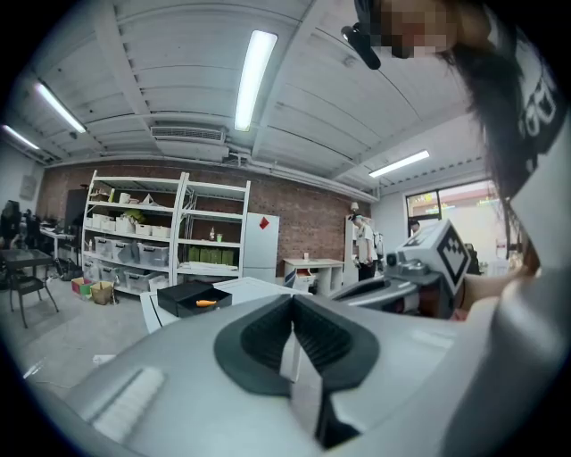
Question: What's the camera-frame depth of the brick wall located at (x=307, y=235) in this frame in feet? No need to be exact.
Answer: Depth: 10 feet.

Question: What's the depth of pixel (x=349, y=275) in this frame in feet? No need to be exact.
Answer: Depth: 11 feet.

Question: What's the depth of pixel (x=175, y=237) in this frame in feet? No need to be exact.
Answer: Depth: 5 feet.

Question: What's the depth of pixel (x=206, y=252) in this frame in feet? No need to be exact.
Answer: Depth: 6 feet.

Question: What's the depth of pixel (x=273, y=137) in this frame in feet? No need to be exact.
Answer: Depth: 7 feet.

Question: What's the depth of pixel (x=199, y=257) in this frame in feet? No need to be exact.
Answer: Depth: 6 feet.

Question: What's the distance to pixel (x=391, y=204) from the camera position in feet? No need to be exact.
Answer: Pixel (x=391, y=204) sits about 12 feet away.

